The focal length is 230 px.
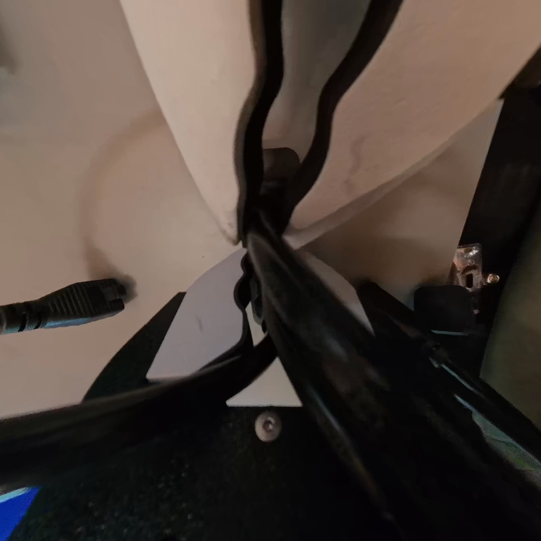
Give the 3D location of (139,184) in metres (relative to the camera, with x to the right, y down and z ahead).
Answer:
(-0.088, -0.057, 0.152)

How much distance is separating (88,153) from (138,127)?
0.126ft

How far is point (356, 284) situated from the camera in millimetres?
182

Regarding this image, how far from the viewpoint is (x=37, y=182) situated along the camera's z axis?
0.151m

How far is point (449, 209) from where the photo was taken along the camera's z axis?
0.156 meters

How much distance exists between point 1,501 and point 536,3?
0.543 metres

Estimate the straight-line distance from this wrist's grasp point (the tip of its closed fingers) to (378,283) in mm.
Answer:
97

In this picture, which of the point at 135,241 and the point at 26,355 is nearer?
the point at 135,241

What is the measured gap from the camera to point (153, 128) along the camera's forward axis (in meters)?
0.138

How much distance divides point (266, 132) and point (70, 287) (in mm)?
163

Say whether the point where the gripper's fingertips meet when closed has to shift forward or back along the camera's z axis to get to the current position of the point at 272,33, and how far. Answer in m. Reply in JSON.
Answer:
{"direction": "back", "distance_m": 0.105}

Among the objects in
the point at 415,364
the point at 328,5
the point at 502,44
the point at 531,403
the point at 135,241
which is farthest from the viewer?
the point at 531,403

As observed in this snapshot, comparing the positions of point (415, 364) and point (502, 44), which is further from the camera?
point (415, 364)

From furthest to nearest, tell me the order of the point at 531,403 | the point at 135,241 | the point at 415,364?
the point at 531,403 → the point at 135,241 → the point at 415,364

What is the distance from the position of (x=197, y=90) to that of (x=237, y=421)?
67 millimetres

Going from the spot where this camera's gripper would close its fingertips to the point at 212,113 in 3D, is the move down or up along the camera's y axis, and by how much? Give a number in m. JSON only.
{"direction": "up", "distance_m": 0.019}

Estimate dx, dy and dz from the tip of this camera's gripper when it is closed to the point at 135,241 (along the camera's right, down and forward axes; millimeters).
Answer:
(-99, -11, 25)

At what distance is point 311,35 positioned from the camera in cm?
11.9

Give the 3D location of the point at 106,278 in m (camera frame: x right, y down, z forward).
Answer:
(-0.131, 0.007, 0.182)

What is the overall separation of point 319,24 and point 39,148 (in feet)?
0.589

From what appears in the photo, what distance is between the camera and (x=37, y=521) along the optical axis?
1.57 inches

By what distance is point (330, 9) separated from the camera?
11.4 centimetres

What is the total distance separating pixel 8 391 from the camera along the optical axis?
239mm

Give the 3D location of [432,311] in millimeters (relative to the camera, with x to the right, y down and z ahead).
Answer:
(115, 29, 161)

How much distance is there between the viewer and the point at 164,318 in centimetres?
8.1

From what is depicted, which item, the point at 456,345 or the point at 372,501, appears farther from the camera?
the point at 456,345

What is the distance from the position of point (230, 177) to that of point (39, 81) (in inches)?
6.60
